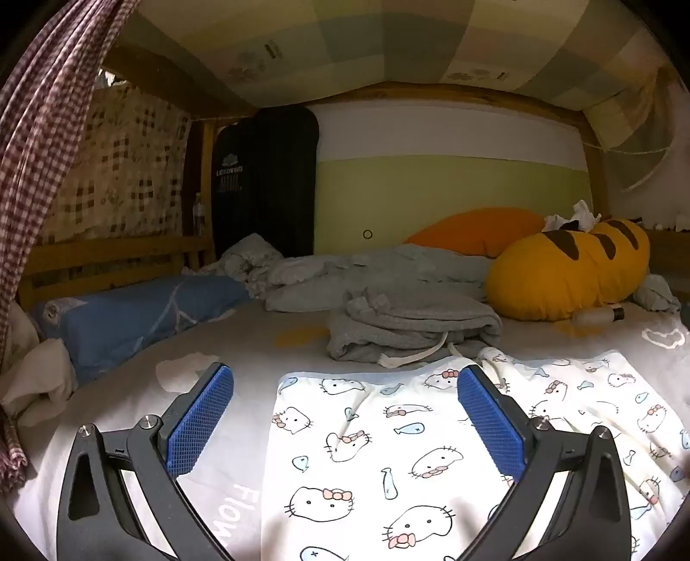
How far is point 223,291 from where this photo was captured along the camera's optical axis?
740 millimetres

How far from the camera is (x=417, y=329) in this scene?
0.394 m

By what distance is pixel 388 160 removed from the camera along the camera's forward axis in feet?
3.294

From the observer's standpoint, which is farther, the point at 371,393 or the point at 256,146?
the point at 256,146

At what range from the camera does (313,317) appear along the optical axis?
0.636 m

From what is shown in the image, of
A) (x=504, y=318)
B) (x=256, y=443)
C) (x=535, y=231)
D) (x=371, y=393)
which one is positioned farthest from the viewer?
(x=535, y=231)

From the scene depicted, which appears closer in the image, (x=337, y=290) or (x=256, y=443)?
(x=256, y=443)

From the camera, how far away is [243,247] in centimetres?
102.3

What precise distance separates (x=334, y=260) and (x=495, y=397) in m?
0.810

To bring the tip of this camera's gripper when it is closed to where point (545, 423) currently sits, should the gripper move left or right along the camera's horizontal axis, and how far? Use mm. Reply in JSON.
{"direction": "right", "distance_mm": 64}

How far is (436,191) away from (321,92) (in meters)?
0.633

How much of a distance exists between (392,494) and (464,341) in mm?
320

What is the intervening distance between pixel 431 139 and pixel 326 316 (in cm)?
87.7

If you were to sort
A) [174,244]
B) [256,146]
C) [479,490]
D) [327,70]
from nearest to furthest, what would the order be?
[479,490] < [327,70] < [174,244] < [256,146]

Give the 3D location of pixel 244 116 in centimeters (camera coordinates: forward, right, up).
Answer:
(98.7, -46.1, 80.0)

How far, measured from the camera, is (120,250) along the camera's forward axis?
0.597 metres

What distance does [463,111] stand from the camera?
910mm

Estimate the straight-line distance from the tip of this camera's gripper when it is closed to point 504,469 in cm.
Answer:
9.2

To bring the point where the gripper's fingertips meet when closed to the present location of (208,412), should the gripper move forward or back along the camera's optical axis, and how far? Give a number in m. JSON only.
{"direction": "back", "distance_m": 0.051}

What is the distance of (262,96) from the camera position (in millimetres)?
832

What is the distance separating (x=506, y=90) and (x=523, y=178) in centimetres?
42.1

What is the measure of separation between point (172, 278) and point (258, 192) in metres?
0.521

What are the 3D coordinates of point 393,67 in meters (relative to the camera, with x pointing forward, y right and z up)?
(0.719, 0.185, 0.820)

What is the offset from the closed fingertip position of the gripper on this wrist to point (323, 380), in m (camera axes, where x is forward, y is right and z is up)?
(0.156, -0.022, -0.070)

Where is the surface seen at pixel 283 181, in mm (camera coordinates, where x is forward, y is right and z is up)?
(1011, -245, 441)

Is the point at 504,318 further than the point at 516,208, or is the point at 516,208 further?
the point at 516,208

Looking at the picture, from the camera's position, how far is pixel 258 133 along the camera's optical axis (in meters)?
0.969
